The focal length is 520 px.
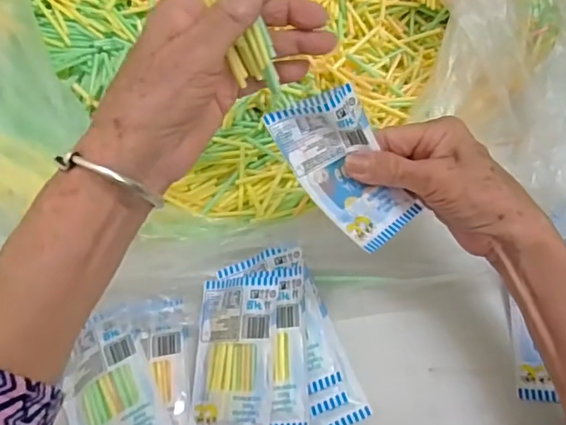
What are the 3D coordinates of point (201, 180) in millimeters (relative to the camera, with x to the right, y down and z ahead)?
(-67, -28, 440)

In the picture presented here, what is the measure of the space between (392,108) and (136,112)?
0.24 metres

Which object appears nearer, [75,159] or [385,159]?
[75,159]

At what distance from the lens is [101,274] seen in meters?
0.28

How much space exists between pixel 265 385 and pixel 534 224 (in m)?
0.20

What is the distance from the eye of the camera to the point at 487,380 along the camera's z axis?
1.193 feet

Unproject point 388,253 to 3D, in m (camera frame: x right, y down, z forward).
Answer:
(0.083, 0.032, 0.405)

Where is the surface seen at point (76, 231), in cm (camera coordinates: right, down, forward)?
(-9.6, 0.8, 25.7)

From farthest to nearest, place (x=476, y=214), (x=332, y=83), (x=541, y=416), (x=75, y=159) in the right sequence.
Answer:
(x=332, y=83)
(x=541, y=416)
(x=476, y=214)
(x=75, y=159)

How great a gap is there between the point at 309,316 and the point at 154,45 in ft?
0.68

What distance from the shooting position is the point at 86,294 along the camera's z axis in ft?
0.91

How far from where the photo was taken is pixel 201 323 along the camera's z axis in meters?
0.39

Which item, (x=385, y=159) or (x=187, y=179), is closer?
(x=385, y=159)

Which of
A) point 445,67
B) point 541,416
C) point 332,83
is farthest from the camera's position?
point 332,83

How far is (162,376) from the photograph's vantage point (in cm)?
39.1

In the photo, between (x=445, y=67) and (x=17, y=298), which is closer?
(x=17, y=298)

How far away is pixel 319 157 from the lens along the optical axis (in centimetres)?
31.8

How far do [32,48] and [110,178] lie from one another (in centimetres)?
24.3

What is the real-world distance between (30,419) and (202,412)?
122 mm

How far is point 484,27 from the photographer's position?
385 millimetres

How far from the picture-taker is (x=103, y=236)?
10.45 inches

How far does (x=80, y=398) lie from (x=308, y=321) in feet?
0.55

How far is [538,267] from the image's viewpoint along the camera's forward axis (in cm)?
28.7
